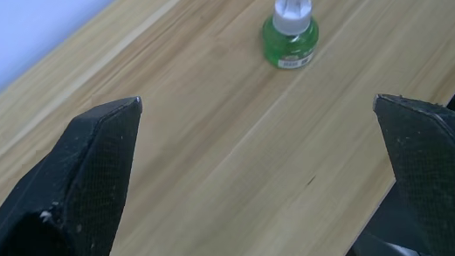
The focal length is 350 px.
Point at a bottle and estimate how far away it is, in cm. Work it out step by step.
Position in the image: (290, 31)
Opposite edges: (265, 22), (316, 22)
Size in pixels = 316 - 265 = 51 px
Actual size ≈ 3.8 cm
Depth = focal length * actual size / size in pixels = 350 * 3.8 / 51 = 26.1 cm
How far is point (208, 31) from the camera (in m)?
0.316
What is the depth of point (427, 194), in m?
0.078
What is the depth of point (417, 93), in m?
0.261
